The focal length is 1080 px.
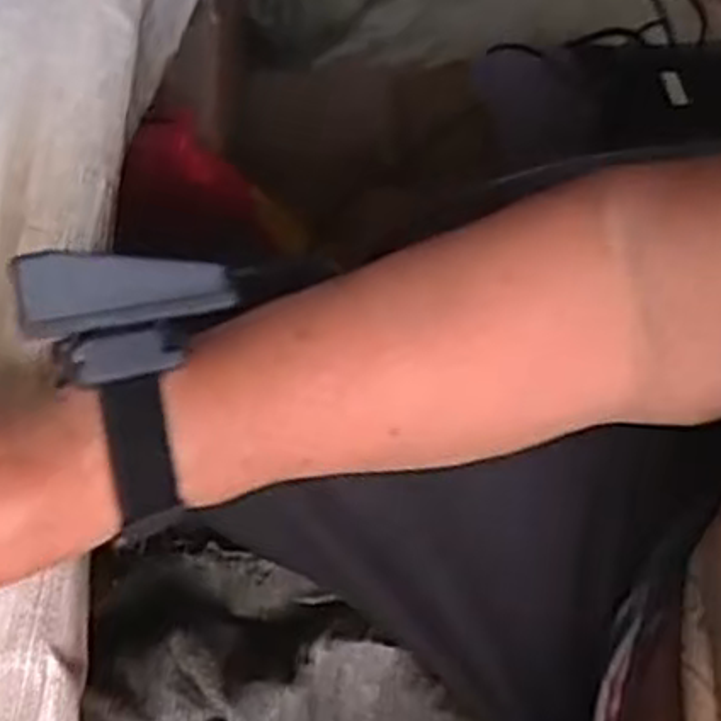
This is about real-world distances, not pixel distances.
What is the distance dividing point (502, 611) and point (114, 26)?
1.021ft

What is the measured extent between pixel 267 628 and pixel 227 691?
0.254ft

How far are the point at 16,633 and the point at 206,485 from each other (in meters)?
0.090

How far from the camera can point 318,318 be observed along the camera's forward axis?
36.8 cm

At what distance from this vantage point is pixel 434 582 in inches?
18.46

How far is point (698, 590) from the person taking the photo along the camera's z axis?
0.367 metres

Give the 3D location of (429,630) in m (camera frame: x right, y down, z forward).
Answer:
(0.026, 0.110, 0.477)

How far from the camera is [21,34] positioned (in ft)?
1.597

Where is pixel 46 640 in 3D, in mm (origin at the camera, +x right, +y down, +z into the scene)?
(-109, 95, 378)

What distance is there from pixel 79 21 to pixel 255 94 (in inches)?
30.62

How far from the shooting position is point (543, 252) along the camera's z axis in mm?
365

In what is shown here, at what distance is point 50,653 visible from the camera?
14.85 inches

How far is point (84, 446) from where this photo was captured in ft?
1.127

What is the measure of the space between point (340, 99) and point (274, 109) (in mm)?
83

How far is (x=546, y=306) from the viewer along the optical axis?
36.7cm

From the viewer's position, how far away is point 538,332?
370 mm

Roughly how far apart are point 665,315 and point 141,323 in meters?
0.165

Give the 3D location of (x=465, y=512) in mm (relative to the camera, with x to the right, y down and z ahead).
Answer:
(40, 59, 455)
